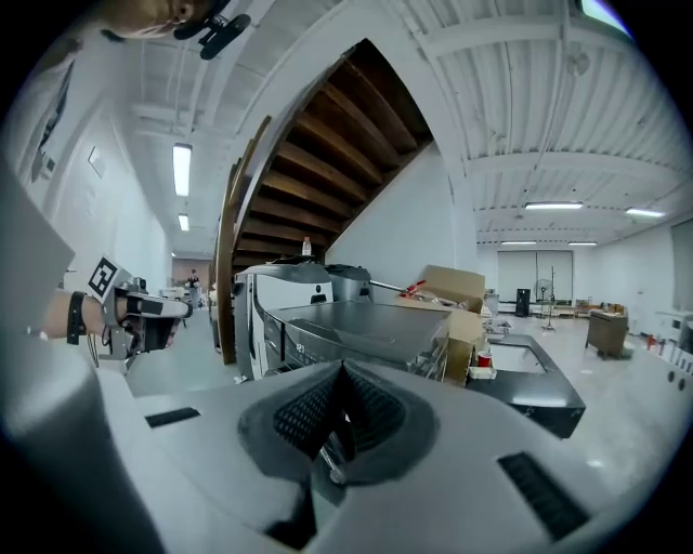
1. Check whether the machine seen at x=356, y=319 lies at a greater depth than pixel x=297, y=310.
no
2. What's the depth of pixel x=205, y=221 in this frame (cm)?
303.0 cm, roughly.
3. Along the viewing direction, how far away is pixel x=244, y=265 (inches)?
Estimated at 70.3 in.
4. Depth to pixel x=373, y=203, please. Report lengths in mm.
About 1811 mm.
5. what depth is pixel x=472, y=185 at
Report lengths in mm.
Around 2011 mm.
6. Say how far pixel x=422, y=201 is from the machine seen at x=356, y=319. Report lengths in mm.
Around 1533 mm.
